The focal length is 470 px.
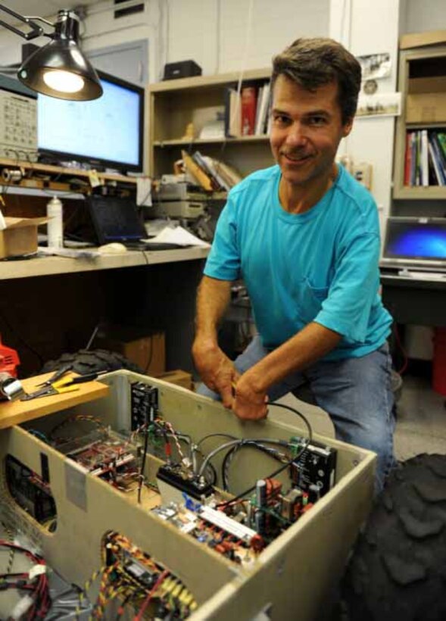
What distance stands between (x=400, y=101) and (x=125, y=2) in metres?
2.74

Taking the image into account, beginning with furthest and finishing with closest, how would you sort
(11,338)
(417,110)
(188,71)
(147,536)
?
(188,71), (417,110), (11,338), (147,536)

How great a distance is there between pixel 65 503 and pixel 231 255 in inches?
30.0

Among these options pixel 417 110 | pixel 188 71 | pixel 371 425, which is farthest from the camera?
pixel 188 71

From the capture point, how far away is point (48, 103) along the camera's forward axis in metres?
1.96

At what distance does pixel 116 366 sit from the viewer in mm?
1523

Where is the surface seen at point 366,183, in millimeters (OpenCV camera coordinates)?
(863, -761, 2818)

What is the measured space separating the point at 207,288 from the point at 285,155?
16.1 inches

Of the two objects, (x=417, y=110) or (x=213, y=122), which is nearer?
(x=417, y=110)

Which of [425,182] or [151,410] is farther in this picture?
[425,182]

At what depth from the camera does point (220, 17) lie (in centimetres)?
366

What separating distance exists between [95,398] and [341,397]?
599mm

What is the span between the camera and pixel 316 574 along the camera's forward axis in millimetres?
661

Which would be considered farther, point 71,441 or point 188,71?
point 188,71

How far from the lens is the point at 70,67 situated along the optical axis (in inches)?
48.6

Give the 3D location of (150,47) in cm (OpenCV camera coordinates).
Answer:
(-62, -223, 398)

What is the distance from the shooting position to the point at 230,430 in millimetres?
1035

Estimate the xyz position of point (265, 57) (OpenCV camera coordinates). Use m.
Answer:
(0.32, -1.88, 3.50)

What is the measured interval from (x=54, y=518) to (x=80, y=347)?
168cm

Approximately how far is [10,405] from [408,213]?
2.85 m

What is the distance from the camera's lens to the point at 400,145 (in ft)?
9.10

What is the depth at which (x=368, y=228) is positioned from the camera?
1.16 metres

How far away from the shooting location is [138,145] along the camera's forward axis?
2506mm
